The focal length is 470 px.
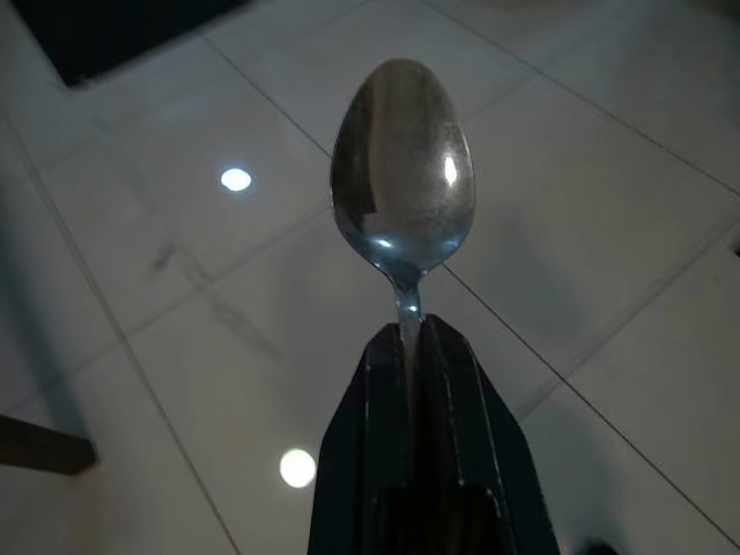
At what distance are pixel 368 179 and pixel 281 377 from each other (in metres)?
0.72

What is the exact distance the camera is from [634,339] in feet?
2.62

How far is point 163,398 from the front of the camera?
802 millimetres

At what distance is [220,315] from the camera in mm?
859

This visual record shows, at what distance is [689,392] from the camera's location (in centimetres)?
77.3

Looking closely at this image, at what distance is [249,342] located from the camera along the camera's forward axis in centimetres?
83.1

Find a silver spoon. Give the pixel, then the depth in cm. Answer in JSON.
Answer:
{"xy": [401, 178], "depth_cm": 12.2}

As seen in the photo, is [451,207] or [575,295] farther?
[575,295]

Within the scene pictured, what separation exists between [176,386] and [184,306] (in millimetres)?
148

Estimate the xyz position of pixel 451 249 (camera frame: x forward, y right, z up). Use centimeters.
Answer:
(12.8, 2.0, 0.7)

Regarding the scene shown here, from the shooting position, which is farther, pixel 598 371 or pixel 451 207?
pixel 598 371

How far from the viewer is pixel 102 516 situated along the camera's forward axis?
0.74m

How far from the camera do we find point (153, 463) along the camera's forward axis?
0.76m

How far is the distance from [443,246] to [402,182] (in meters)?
0.02

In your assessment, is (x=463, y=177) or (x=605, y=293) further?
(x=605, y=293)

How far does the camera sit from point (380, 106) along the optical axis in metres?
0.12

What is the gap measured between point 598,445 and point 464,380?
0.77 meters

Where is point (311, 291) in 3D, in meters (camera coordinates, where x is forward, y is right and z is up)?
(0.864, -0.117, -0.030)
